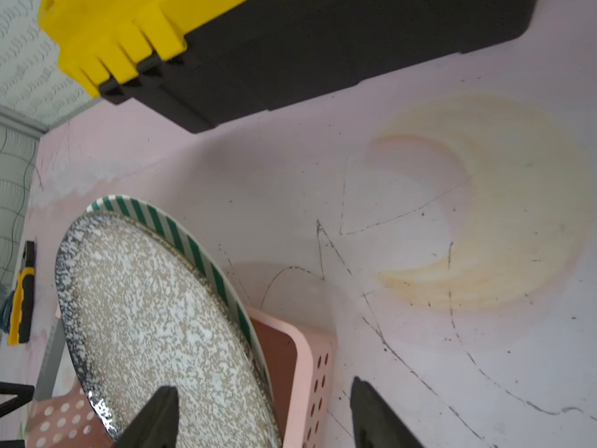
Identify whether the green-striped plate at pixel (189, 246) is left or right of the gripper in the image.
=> left
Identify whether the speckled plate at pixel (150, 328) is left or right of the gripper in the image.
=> left
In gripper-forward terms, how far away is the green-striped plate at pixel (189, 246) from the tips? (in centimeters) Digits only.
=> 10.6
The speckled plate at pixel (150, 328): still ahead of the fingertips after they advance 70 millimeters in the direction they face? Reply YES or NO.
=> YES
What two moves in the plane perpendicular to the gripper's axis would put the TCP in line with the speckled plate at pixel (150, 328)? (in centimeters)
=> left: 9.2 and down: 8.8
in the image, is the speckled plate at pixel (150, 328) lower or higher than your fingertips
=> higher
